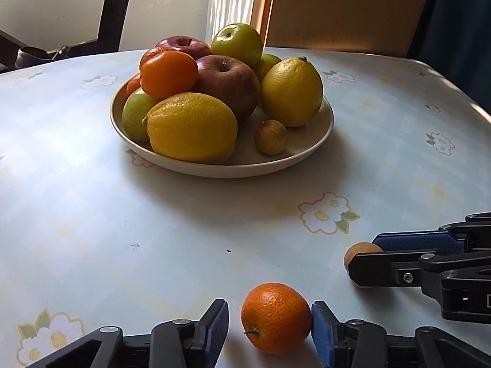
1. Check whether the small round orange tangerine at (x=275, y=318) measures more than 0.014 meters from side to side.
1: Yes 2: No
1
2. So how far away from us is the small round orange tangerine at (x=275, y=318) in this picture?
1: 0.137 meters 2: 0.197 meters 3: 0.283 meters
1
